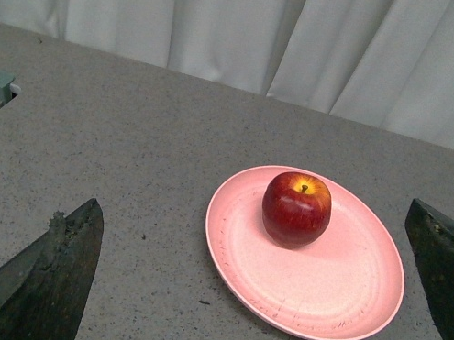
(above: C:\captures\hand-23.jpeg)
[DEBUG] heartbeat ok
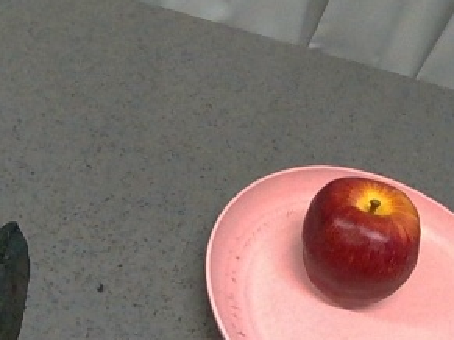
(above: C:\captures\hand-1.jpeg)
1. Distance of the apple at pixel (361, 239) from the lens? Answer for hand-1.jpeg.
around 0.376 metres
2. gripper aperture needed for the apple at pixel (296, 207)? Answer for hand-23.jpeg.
around 0.072 metres
